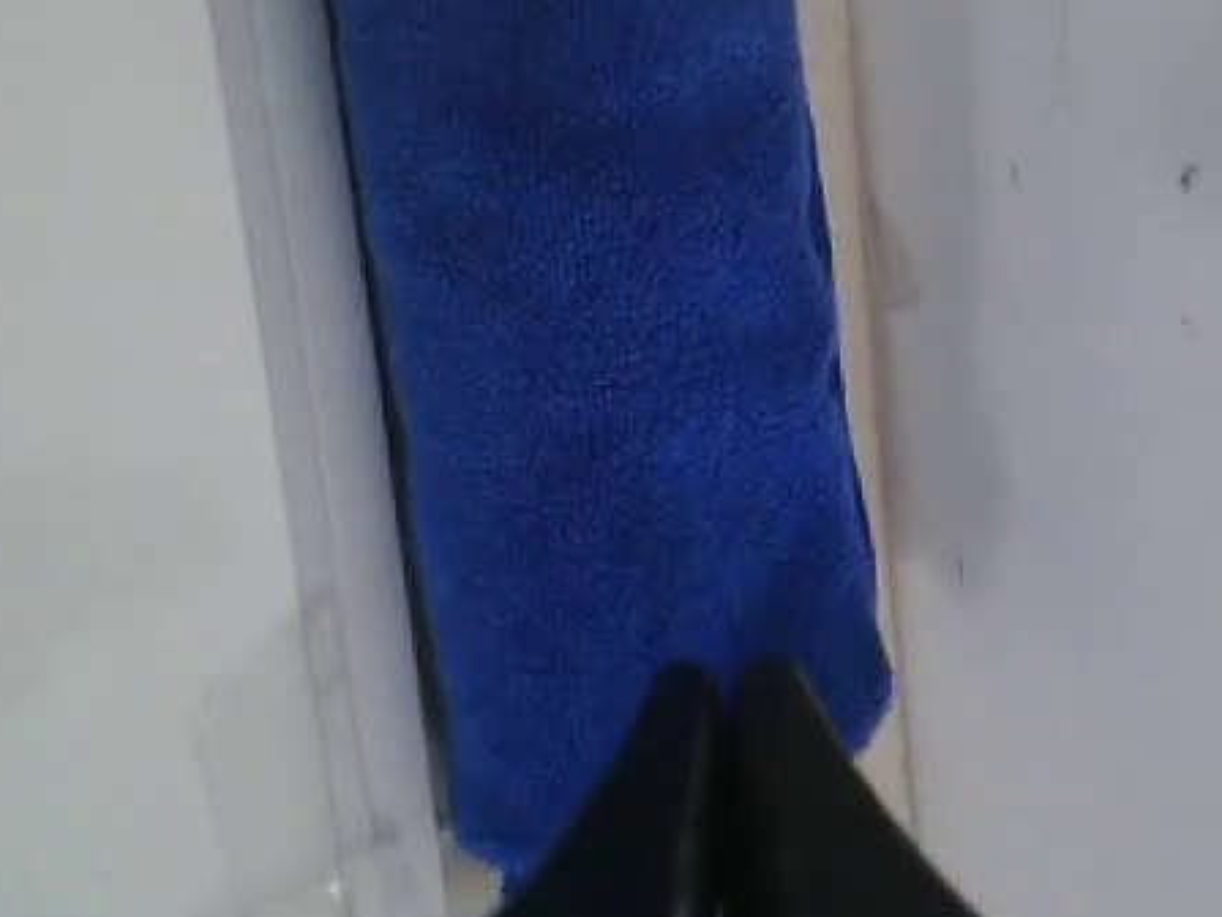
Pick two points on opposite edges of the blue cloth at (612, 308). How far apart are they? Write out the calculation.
True span ≈ 6.6 cm
Edge pixels: (385, 344), (830, 275)
Span in the image = √((830 - 385)² + (344 - 275)²) = 450 px
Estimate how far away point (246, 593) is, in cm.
17.8
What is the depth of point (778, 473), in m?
0.194
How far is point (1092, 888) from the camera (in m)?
0.230
